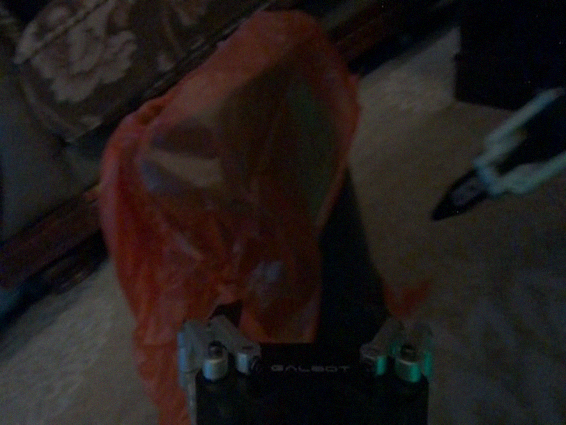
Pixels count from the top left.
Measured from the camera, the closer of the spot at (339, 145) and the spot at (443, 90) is the spot at (339, 145).
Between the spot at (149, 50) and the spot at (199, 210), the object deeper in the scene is the spot at (149, 50).
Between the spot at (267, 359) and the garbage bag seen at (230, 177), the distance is 10.5 cm.
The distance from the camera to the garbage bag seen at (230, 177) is 20.6 cm.
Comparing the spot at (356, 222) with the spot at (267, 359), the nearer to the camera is the spot at (267, 359).
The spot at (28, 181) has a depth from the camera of 69.7 cm.
